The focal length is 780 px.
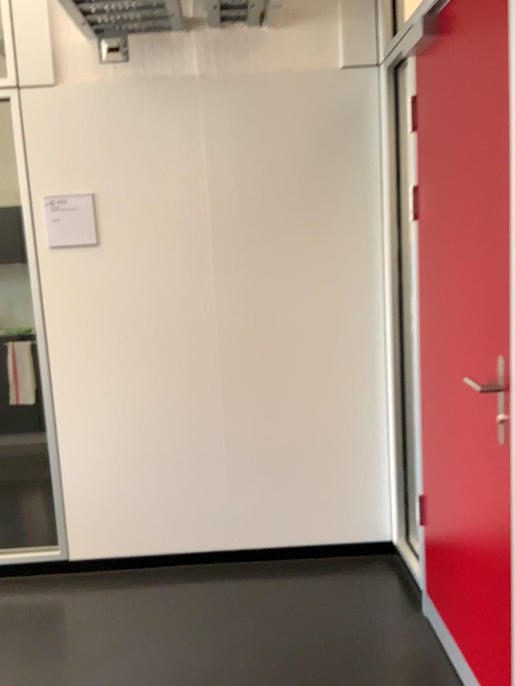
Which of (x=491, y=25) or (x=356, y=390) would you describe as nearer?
(x=491, y=25)

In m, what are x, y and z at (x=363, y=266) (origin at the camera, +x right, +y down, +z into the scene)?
(0.46, -0.33, 3.45)

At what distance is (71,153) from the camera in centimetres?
333

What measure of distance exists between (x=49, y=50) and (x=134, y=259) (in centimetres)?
90

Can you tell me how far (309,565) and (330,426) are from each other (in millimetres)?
634

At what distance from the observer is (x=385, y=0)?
3.25 meters

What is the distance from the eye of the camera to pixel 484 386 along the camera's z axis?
7.01 ft

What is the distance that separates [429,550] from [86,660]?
129cm

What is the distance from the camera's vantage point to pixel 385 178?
133 inches

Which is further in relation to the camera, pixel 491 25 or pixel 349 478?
pixel 349 478

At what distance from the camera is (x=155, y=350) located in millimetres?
3449

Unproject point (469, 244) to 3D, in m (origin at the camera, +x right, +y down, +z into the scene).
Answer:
(0.59, -0.27, 2.21)

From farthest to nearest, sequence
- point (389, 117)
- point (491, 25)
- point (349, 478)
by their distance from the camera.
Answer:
point (349, 478)
point (389, 117)
point (491, 25)

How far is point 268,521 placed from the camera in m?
3.56

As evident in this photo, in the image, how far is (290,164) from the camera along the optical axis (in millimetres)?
3378

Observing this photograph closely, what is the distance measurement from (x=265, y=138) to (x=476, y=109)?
1412 mm

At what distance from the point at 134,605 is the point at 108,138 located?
1951 millimetres

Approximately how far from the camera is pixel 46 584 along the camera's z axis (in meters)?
3.44

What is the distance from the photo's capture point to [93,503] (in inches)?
139

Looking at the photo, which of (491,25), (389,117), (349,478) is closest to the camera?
(491,25)

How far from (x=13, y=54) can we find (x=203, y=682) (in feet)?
8.41

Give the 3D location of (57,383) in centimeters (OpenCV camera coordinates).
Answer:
(-88, 18, 343)
